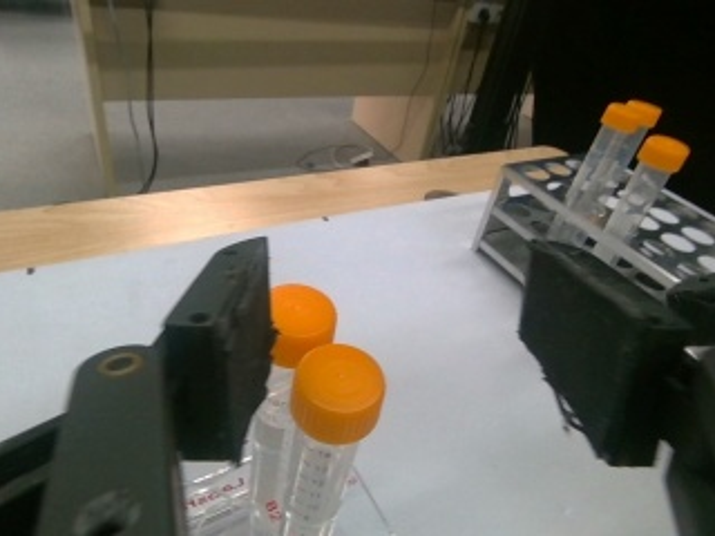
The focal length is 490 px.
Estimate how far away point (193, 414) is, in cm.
7.4
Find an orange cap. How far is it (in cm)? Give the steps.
Pixel: (336, 398)
Endpoints: (325, 440), (348, 347)
Apparent span = √((348 − 325)² + (440 − 347)²) = 96 px
True span ≈ 2.1 cm
Distance from the camera = focal length × true span / apparent span = 490 × 2.1 / 96 = 10.7 cm
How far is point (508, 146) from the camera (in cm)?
153.6
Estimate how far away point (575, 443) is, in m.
0.251
